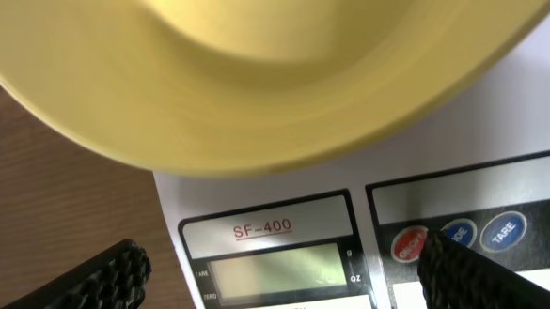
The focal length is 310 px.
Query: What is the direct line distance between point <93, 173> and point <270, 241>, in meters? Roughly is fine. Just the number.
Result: 0.10
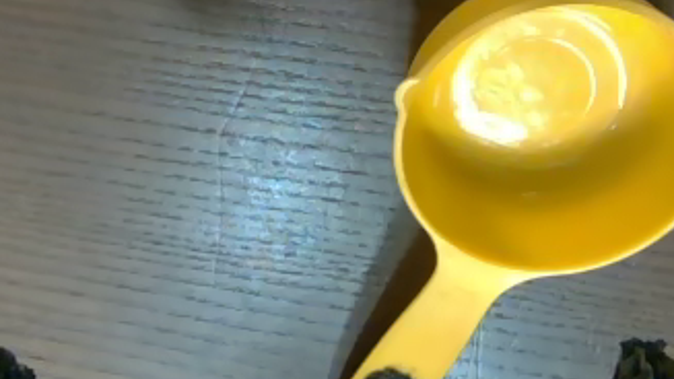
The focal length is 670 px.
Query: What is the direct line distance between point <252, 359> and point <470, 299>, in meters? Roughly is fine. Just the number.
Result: 0.07
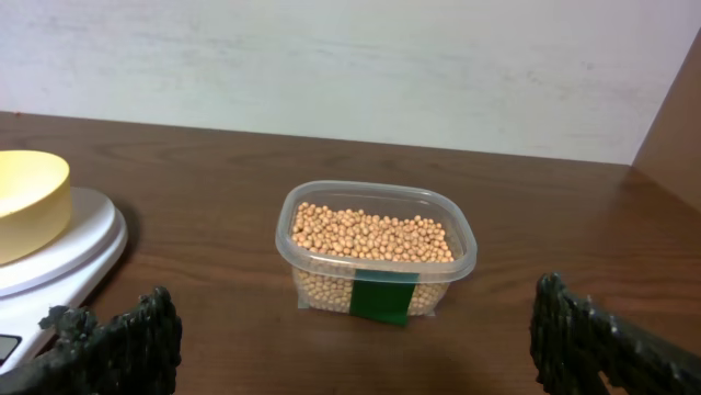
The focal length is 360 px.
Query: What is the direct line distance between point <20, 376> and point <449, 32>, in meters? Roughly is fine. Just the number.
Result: 0.59
